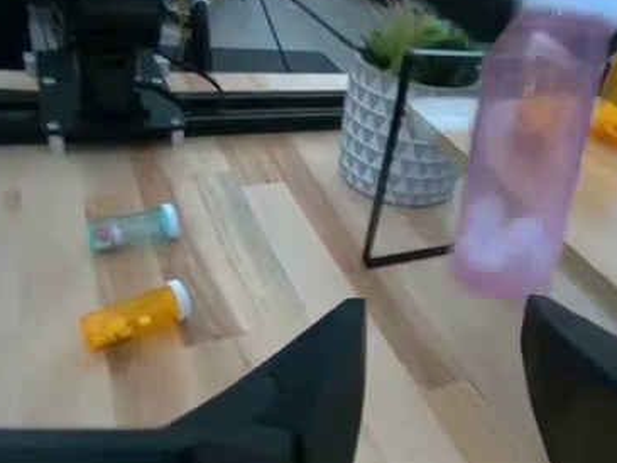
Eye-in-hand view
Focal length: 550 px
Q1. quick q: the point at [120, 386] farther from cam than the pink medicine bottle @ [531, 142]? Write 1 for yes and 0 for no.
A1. 1

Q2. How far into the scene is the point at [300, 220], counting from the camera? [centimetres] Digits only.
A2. 50.3

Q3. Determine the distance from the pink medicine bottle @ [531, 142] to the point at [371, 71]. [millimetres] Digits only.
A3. 410

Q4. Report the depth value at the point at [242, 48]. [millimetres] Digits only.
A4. 3078

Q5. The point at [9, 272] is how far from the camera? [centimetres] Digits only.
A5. 41.5

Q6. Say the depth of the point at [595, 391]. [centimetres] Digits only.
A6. 6.8

